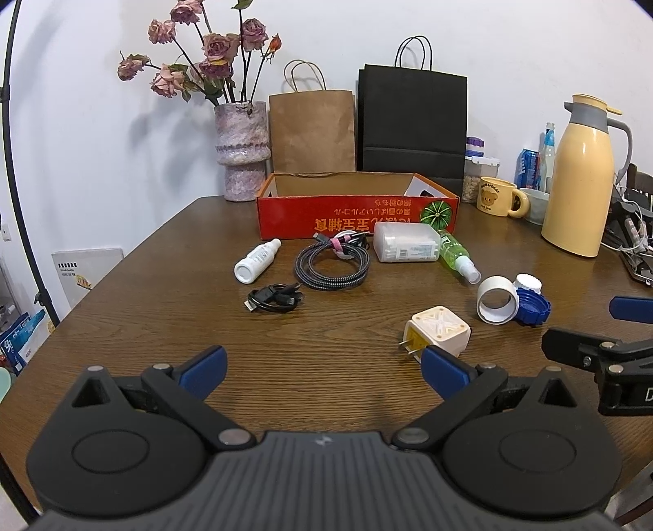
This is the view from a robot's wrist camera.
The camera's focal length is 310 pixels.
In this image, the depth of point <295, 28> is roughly 59.6 cm.
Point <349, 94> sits 64.9 cm from the camera.
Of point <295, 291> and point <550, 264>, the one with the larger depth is point <550, 264>.
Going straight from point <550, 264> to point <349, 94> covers 57.8 cm.
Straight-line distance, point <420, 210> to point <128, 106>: 86.2 cm.
